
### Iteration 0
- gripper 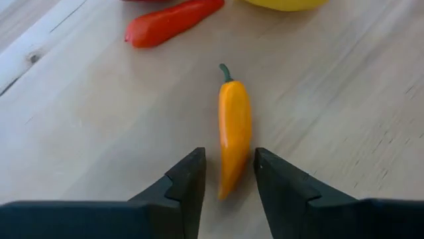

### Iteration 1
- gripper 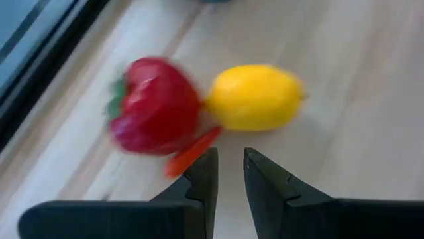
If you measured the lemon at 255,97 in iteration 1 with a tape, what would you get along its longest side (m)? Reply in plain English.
Maybe 0.068 meters.
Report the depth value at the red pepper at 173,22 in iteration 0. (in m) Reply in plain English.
Roughly 0.114 meters from the viewpoint.
